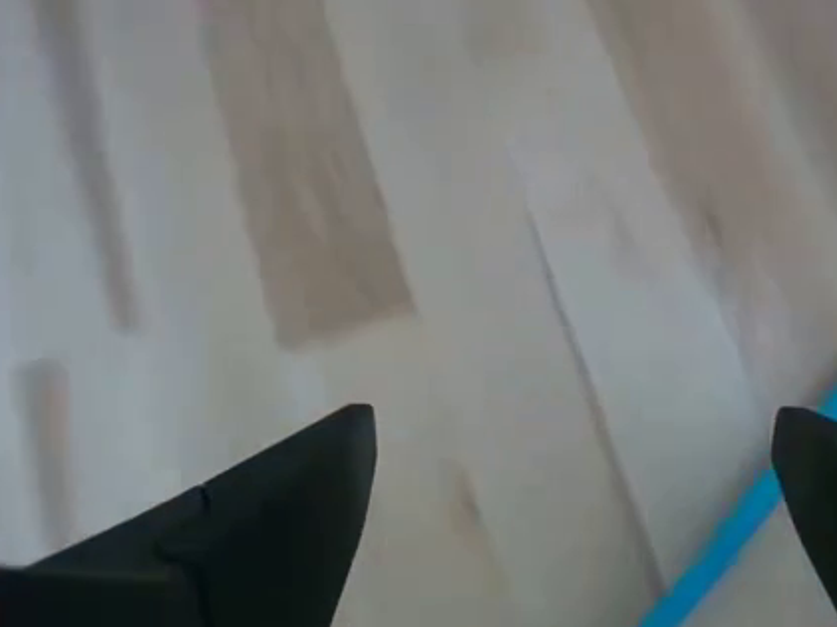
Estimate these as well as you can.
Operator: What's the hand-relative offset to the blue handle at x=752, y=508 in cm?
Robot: 5.8 cm to the right; 6.0 cm down; 6.0 cm forward
